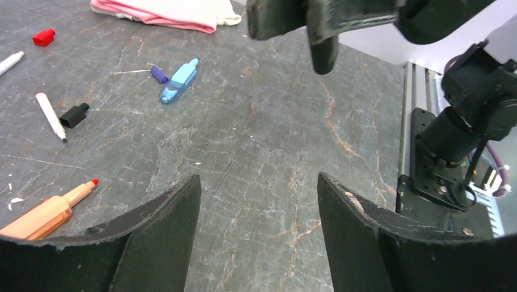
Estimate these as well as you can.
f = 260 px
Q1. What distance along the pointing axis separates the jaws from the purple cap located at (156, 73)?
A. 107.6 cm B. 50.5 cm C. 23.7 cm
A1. C. 23.7 cm

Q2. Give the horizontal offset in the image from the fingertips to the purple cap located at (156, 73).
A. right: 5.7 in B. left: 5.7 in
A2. B. left: 5.7 in

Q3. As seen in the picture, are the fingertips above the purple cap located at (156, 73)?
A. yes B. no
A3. B. no

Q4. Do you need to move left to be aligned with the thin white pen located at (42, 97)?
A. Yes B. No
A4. A. Yes

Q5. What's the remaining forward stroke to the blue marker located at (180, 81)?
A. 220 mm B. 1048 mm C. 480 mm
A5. A. 220 mm

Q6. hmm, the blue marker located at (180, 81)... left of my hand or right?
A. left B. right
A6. A. left

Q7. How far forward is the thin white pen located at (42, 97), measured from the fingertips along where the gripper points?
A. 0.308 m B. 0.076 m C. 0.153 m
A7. C. 0.153 m

